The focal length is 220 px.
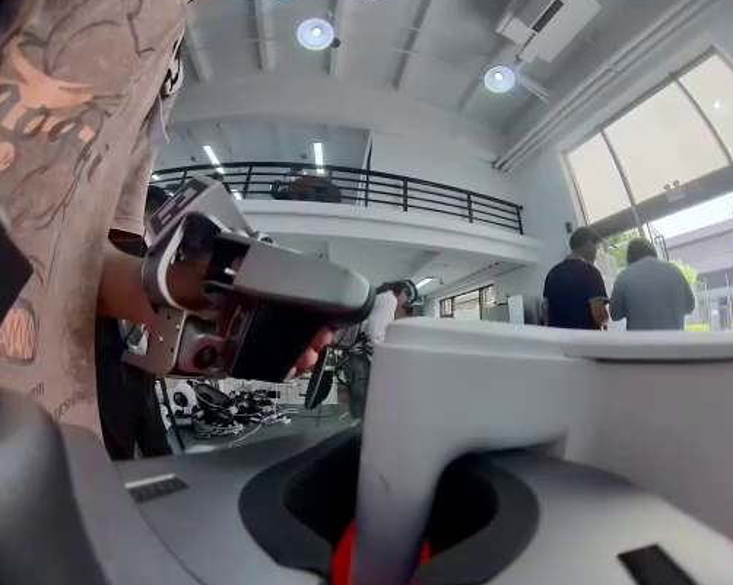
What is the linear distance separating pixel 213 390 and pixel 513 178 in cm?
561.7

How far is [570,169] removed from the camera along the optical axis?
2.456 metres

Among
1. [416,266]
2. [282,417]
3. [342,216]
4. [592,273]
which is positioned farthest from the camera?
[416,266]

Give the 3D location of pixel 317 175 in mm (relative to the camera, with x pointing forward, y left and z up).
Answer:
(2996, 727, 1668)

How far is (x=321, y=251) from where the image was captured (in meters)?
3.831

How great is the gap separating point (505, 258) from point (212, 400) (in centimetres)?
418.9

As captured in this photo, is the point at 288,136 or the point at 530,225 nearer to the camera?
the point at 530,225

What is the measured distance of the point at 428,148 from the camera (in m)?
3.390

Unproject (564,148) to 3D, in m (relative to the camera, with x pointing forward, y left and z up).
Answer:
(2.455, -3.184, 2.522)

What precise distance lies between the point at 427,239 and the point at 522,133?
10.111 feet

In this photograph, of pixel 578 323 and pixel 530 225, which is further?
pixel 530 225

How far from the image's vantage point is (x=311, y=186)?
3.041 meters

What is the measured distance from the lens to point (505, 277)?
12.218 feet

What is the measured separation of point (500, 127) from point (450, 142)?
135.8 centimetres

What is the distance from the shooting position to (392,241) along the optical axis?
286.9 centimetres

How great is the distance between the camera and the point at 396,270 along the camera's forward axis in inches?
170.92

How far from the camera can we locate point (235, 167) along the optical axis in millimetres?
2952

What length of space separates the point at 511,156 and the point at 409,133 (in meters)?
1.895

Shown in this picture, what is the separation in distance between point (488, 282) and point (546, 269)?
150.0 centimetres

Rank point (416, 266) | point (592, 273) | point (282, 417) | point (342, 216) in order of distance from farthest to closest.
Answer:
point (416, 266) → point (342, 216) → point (282, 417) → point (592, 273)

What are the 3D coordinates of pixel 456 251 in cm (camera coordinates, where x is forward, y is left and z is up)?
(300.0, -128.5, 60.7)

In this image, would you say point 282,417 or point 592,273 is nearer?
point 592,273

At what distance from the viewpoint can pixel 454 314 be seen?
553.1cm
